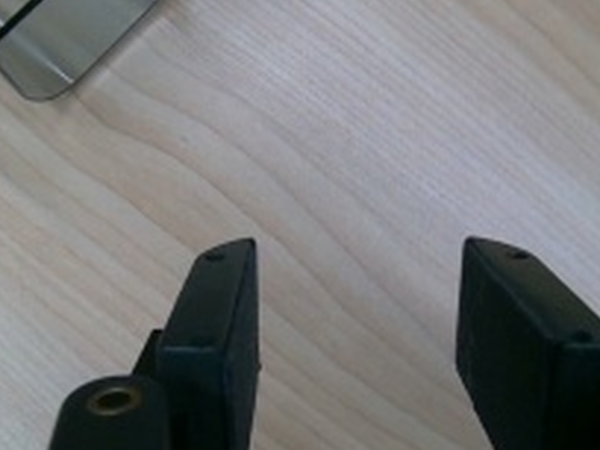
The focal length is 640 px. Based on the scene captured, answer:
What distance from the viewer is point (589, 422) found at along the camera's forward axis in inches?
2.83

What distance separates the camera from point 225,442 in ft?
0.24

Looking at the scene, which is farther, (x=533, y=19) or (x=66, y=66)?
(x=533, y=19)

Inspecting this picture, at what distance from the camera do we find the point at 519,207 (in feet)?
0.66

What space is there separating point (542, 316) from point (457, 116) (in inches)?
5.43

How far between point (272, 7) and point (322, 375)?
11.6 cm

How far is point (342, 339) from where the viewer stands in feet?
0.61

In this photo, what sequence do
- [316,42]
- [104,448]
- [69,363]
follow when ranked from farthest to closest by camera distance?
1. [316,42]
2. [69,363]
3. [104,448]

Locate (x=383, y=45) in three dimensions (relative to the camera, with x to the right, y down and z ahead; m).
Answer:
(0.027, -0.058, 0.207)

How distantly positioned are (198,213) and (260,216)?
0.02m

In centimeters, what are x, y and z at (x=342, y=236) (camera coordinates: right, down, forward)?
(1.3, 0.4, 19.3)

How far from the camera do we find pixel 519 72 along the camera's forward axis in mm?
210

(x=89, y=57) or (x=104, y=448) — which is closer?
(x=104, y=448)

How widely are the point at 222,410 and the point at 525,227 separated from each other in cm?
15.1

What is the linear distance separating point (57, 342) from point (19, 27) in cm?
8.4

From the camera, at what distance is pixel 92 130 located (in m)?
0.19

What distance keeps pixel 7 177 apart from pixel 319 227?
93mm

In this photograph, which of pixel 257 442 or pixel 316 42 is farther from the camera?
pixel 316 42

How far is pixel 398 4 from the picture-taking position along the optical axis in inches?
8.28

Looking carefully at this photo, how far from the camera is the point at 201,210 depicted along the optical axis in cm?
19.1

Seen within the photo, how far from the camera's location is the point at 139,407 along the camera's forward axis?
0.07 m

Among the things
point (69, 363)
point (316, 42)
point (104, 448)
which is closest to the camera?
point (104, 448)

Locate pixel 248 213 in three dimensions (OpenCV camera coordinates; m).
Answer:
(-0.015, -0.003, 0.192)
